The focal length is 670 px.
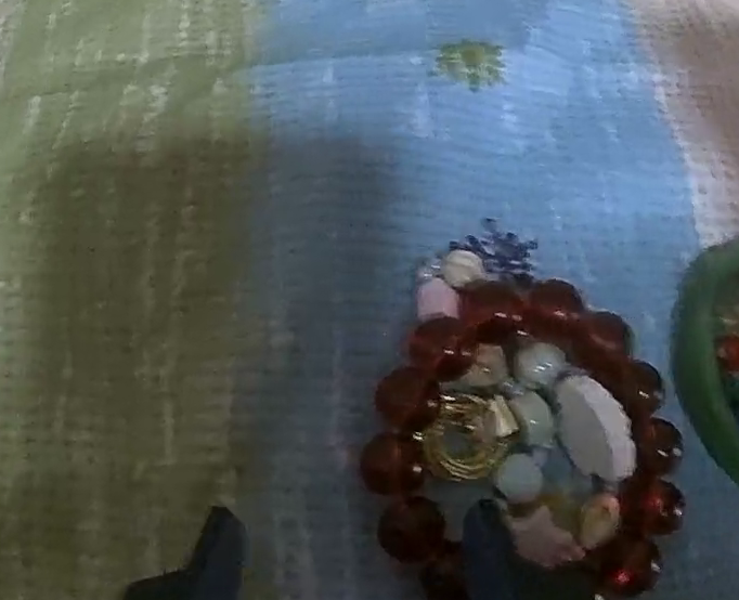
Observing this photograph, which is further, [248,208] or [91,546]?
[248,208]

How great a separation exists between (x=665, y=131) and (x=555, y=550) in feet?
0.390

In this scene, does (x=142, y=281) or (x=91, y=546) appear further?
(x=142, y=281)

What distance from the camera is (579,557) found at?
123 millimetres

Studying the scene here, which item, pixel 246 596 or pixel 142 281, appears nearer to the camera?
pixel 246 596

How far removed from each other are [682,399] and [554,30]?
0.115 metres

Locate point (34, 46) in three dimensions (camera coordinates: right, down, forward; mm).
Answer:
(-102, -81, 177)

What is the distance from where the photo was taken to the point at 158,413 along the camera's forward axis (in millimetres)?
131

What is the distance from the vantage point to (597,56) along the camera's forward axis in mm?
182

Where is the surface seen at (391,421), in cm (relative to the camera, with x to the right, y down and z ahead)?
(0.5, 2.4, 13.2)

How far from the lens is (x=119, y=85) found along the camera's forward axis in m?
0.170

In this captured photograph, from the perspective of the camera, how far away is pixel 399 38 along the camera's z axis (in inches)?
7.10

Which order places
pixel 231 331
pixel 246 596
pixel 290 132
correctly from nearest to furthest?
1. pixel 246 596
2. pixel 231 331
3. pixel 290 132

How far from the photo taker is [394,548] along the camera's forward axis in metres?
0.122

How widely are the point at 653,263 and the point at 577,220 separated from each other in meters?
0.022

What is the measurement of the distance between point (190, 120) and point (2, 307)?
0.218ft

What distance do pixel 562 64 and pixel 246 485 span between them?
143 millimetres

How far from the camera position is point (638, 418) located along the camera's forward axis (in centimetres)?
13.3

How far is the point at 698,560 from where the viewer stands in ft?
0.406

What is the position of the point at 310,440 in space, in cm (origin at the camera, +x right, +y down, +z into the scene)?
(-1.2, 2.8, 13.1)

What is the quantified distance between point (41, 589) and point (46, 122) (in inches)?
4.73

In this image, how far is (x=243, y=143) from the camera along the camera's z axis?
16.1cm

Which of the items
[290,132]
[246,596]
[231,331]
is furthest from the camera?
[290,132]
